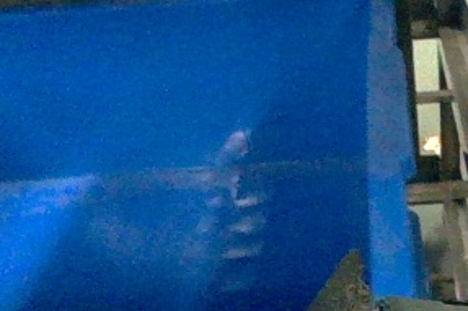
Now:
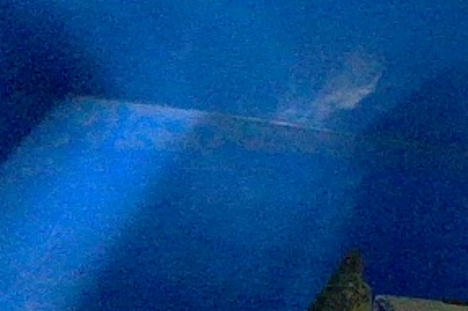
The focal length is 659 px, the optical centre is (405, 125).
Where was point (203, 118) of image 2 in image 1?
[94, 179]
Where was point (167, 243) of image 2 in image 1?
[76, 276]
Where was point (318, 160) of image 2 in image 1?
[196, 191]
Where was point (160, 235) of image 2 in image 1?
[70, 272]
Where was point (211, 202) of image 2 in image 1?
[110, 240]
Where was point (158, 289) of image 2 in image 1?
[74, 309]
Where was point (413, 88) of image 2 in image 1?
[259, 118]
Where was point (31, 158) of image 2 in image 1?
out of view
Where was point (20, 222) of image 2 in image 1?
out of view
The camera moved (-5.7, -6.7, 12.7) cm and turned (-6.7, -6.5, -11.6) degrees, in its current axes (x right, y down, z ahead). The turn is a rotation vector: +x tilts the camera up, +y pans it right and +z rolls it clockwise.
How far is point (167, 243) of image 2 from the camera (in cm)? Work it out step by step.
In image 1: (76, 276)
Lens distortion: small
Without the rotation = (76, 276) rotated by (6.7, 6.5, 11.6) degrees = (154, 135)
Shift in y = 135 - 243 = -108 px
Pixels from centre = 135 - 125 = 10 px
Depth = (focal length * move down - pixels from centre * move ahead) / shift = (659 * (-6.7) - 10 * 12.7) / (-108) = (-4415.3 - 127) / (-108) = -4542.3 / (-108) = 42.1 cm
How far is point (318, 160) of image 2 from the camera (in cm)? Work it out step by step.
In image 1: (196, 191)
Lens distortion: small
Without the rotation = (196, 191) rotated by (6.7, 6.5, 11.6) degrees = (275, 79)
Shift in y = 79 - 160 = -81 px
Pixels from centre = 79 - 125 = -46 px
Depth = (focal length * move down - pixels from centre * move ahead) / shift = (659 * (-6.7) - (-46) * 12.7) / (-81) = (-4415.3 - (-584.2)) / (-81) = -3831.1 / (-81) = 47.3 cm
